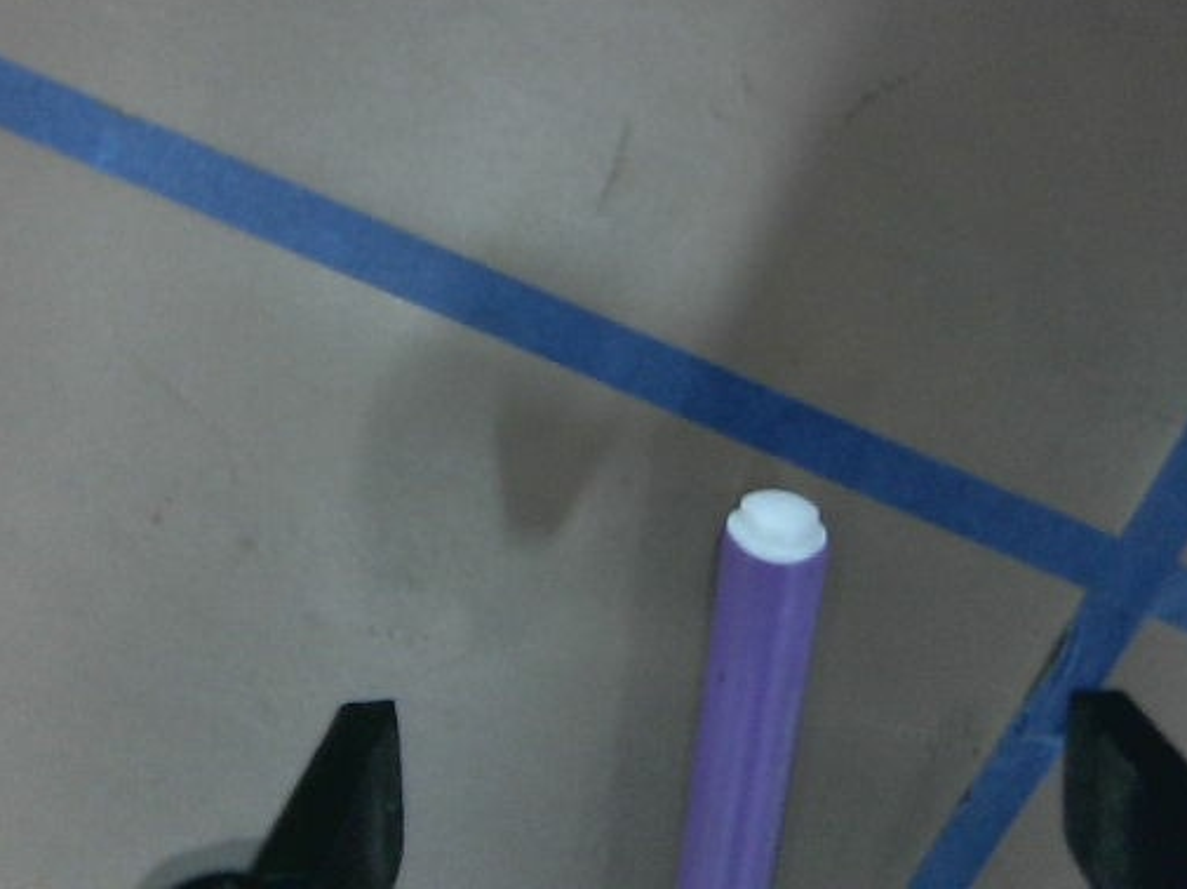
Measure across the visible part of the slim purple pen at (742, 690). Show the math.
Actual size ≈ 1.6 cm
Opposite edges: (704, 685), (802, 698)
Size in the image = √((802 − 704)² + (698 − 685)²) = 99 px
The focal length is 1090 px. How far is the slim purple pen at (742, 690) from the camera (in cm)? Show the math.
Distance = focal length × actual size ÷ size in the image = 1090 × 1.6 ÷ 99 = 17.6 cm
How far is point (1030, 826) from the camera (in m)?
0.189
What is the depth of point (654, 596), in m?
0.179
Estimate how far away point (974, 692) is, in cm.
18.2
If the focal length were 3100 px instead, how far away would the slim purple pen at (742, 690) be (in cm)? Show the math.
Distance = focal length × actual size ÷ size in the image = 3100 × 1.6 ÷ 99 = 50.1 cm
